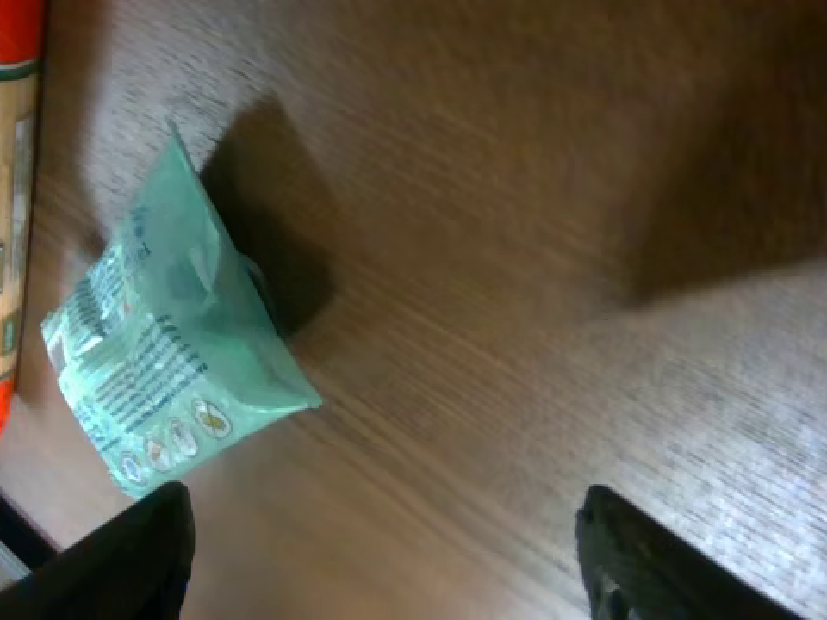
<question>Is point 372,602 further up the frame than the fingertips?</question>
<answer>No</answer>
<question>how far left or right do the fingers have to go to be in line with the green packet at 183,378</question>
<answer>Left 5.0 centimetres</answer>
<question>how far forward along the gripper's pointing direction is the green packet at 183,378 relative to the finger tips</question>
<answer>4.8 centimetres</answer>
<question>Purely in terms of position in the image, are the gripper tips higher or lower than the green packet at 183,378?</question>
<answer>Lower</answer>
